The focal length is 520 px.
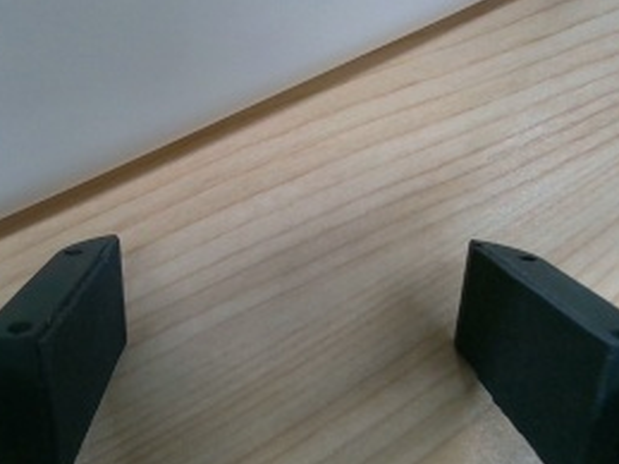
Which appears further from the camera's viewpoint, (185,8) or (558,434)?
(185,8)

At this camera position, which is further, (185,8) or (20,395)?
(185,8)

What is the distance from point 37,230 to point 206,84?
1.99 inches

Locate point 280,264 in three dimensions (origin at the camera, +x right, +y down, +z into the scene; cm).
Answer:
(-0.7, 0.7, 11.6)

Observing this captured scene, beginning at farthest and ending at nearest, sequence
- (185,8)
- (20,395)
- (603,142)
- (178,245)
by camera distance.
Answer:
(603,142) → (178,245) → (185,8) → (20,395)

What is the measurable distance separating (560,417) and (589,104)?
0.110 meters

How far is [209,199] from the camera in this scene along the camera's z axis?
0.399 feet

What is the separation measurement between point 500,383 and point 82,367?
6.4 centimetres

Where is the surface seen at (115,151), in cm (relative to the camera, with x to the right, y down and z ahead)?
(-4.1, -1.7, 10.7)

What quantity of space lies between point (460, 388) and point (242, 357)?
0.044 meters

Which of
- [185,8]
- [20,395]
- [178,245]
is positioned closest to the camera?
[20,395]

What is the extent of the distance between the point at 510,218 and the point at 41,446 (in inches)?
4.35

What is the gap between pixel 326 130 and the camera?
13.7 cm

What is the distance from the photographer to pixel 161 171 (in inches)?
4.88

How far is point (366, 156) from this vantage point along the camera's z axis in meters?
0.134

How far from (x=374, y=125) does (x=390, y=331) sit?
5.6 cm

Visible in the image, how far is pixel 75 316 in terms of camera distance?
0.224 feet

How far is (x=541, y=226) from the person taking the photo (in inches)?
5.12

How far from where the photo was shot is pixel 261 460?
0.095 m

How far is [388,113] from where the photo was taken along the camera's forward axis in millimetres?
142

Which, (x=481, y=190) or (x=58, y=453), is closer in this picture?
(x=58, y=453)

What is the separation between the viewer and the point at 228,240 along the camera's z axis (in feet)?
0.384

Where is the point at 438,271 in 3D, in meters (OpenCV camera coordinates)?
(0.028, 0.009, 0.120)
